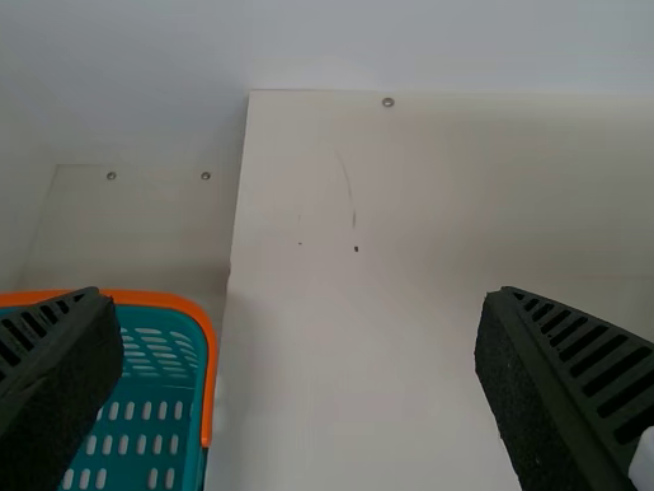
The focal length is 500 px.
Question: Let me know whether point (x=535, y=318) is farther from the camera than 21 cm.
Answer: no

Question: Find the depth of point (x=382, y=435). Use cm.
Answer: Roughly 41.6 cm.

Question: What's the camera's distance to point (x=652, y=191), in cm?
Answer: 53.8 cm or so.

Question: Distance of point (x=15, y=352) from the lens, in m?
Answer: Around 0.087 m.

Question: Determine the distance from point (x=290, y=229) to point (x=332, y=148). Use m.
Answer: Close to 0.116 m.

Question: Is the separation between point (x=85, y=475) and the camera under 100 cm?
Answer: yes

